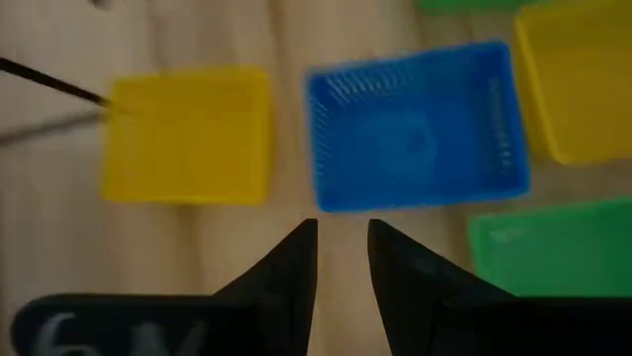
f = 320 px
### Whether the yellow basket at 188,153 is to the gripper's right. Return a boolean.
false

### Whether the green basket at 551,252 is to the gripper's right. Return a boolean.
true

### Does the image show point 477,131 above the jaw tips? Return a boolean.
true

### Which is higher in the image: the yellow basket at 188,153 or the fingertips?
the yellow basket at 188,153

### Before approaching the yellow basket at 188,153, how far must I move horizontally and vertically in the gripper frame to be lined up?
left by 14.0cm and down by 2.7cm

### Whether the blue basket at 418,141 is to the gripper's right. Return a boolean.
true

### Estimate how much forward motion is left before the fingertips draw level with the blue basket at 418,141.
roughly 18.1cm

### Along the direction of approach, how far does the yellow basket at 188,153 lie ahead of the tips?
roughly 20.9cm

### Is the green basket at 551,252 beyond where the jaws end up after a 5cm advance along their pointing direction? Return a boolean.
true

